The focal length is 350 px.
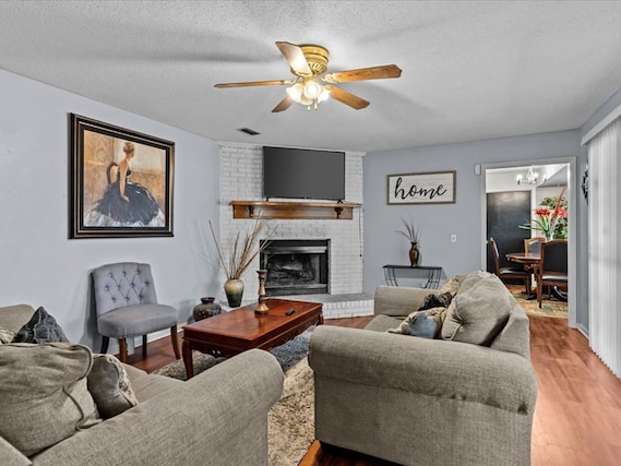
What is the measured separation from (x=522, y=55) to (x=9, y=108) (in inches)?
141

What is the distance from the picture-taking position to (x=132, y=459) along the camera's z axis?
0.85 metres

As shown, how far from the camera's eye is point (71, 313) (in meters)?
3.00

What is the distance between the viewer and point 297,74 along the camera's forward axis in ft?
7.33

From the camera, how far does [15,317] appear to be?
84.3 inches

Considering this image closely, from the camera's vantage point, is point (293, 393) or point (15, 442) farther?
point (293, 393)

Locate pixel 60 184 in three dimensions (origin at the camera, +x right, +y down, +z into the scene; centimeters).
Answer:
(-206, -40, 293)

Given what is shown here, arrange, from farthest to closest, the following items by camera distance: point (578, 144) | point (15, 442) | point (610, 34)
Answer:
1. point (578, 144)
2. point (610, 34)
3. point (15, 442)

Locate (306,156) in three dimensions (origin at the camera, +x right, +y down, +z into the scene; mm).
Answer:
(-61, -1062, 4926)

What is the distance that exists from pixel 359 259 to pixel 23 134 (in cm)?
403

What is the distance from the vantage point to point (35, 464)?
74cm

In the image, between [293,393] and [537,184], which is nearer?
[293,393]

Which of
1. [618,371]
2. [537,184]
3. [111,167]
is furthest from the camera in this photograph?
[537,184]

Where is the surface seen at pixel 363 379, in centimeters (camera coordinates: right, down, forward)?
(25, 69, 166)

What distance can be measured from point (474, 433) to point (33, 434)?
1535 mm

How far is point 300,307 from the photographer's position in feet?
10.7

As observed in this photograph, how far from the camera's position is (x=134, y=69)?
2.54 meters

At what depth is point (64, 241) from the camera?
2.97 meters

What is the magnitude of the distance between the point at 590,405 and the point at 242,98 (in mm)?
3476

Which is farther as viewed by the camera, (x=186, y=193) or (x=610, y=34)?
(x=186, y=193)

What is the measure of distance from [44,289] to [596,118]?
16.9 ft

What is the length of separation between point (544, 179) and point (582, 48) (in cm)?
534

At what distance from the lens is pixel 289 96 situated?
2450 millimetres
